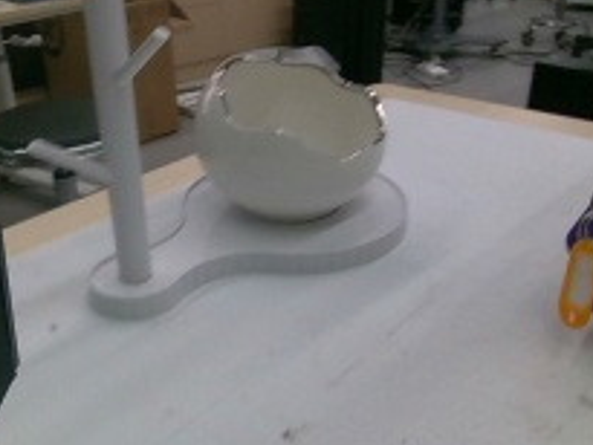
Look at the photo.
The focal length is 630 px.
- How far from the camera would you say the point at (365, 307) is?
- 38 cm
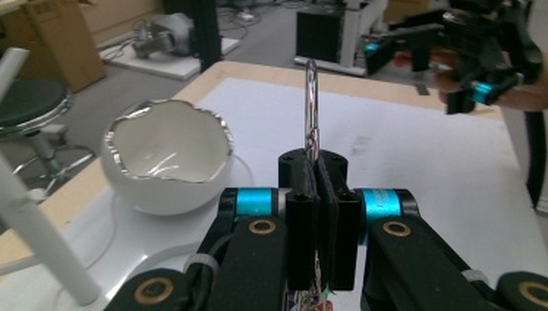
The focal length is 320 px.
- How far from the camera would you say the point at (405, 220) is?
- 7 cm
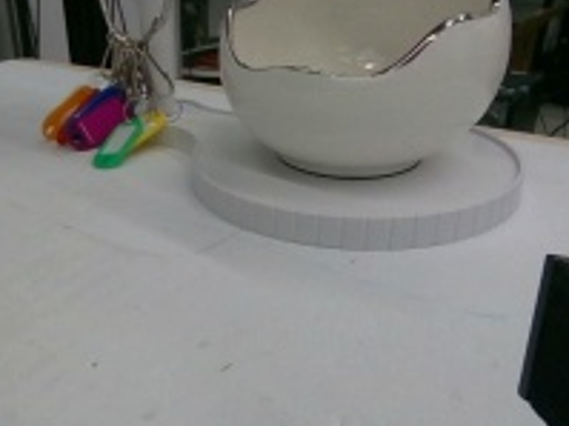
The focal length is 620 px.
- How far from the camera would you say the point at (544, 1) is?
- 275 cm
